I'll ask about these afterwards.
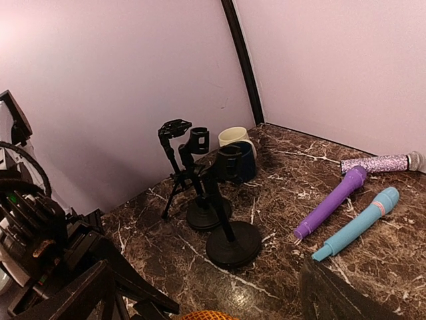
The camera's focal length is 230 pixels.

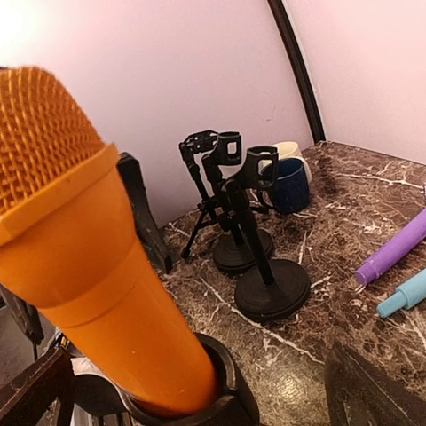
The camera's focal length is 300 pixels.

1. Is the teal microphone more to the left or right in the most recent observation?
right
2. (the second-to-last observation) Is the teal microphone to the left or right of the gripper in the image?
right
